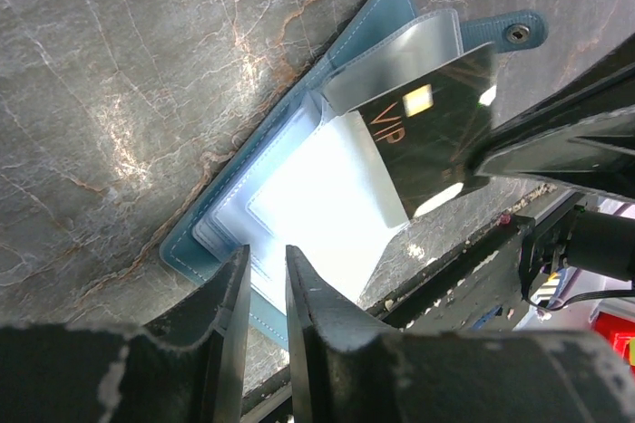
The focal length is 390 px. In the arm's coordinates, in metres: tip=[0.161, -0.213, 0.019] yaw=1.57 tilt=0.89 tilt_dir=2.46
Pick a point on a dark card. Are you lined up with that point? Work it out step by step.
Dark card: at (430, 119)
Spot straight below the gripper: (261, 253)
Offset right in the image ≈ 0.055 m
Offset up in the image ≈ 0.051 m
Image right, in the arm's axes = (cos(yaw), sin(yaw)) = (cos(1.57), sin(1.57)) = (0.001, 1.000)
Image up, in the arm's axes = (-sin(yaw), cos(yaw)) = (-1.000, 0.001)
Move = offset right * image right + offset up * image up = 0.055 * (0.001, 1.000) + 0.051 * (-1.000, 0.001) = (-0.051, 0.055) m
Target = tip + move = (0.161, -0.213) + (-0.051, 0.055) = (0.110, -0.158) m
Distance to move = sqrt((-0.051)^2 + 0.055^2) = 0.075 m
Lined up (within 0.02 m)? 0.075 >= 0.02, so no
